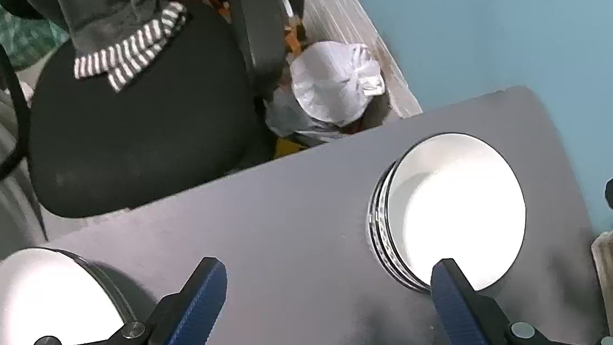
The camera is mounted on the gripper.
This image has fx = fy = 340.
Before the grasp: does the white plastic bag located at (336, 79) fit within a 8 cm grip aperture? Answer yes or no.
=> No.
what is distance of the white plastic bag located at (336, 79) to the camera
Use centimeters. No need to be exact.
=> 70 cm.
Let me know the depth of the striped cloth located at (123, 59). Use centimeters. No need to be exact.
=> 51 cm.
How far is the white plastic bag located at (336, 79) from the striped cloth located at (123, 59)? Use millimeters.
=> 437 mm.
